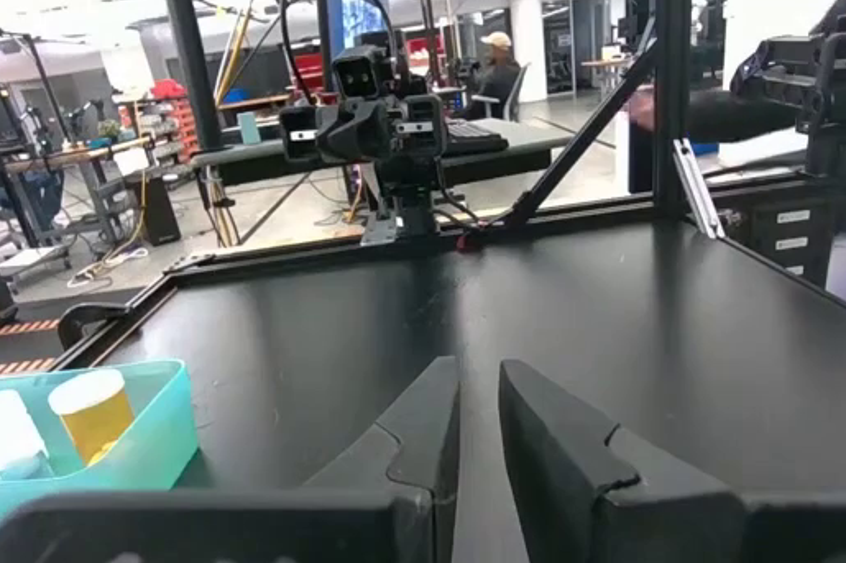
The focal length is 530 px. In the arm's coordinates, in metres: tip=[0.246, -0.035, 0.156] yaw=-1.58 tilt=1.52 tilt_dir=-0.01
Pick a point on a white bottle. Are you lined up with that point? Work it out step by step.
White bottle: at (4, 429)
Spot straight below the gripper: below the picture
Offset right in the picture ~ -0.337 m
Offset up in the picture ~ 0.211 m
Picture right, in the arm's axes = (cos(yaw), sin(yaw)) = (cos(-1.58), sin(-1.58)) = (-0.009, -1.000)
Picture up, in the arm's axes = (-sin(yaw), cos(yaw)) = (1.000, -0.009)
Move = offset right * picture right + offset up * picture up = -0.337 * (-0.009, -1.000) + 0.211 * (1.000, -0.009) = (0.214, 0.335) m
Goal = tip + move = (0.246, -0.035) + (0.214, 0.335) = (0.460, 0.300) m
Distance to move = sqrt(0.214**2 + 0.335**2) = 0.398 m
Lined up (within 0.02 m)? 0.398 >= 0.02, so no
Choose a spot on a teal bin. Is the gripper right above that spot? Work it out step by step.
Teal bin: at (148, 439)
Spot straight below the gripper: below the picture
Offset right in the picture ~ -0.214 m
Offset up in the picture ~ 0.182 m
Picture right, in the arm's axes = (cos(yaw), sin(yaw)) = (cos(-1.58), sin(-1.58)) = (-0.009, -1.000)
Picture up, in the arm's axes = (-sin(yaw), cos(yaw)) = (1.000, -0.009)
Move = offset right * picture right + offset up * picture up = -0.214 * (-0.009, -1.000) + 0.182 * (1.000, -0.009) = (0.184, 0.212) m
Goal = tip + move = (0.246, -0.035) + (0.184, 0.212) = (0.430, 0.177) m
Distance to move = sqrt(0.184**2 + 0.212**2) = 0.281 m
Lined up (within 0.02 m)? 0.281 >= 0.02, so no
